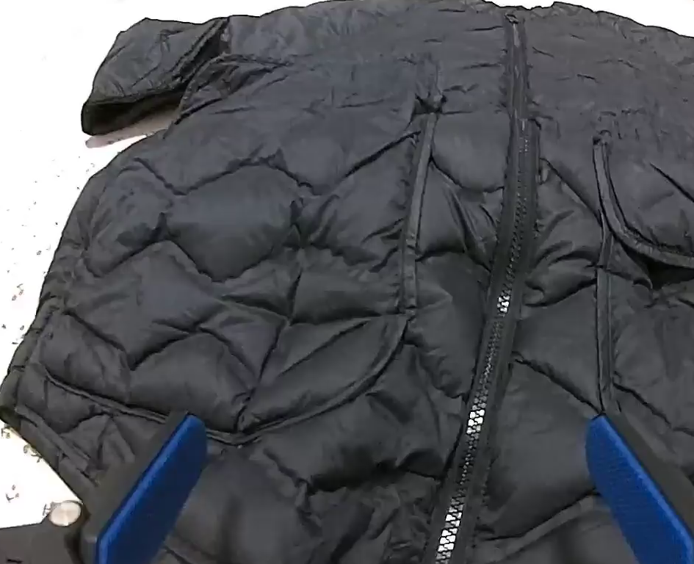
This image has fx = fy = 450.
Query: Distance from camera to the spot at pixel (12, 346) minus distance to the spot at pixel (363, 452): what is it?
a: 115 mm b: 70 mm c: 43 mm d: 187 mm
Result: a
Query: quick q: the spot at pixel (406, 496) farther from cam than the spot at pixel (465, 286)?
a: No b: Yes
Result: a
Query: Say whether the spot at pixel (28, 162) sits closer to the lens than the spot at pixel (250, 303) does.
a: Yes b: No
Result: b
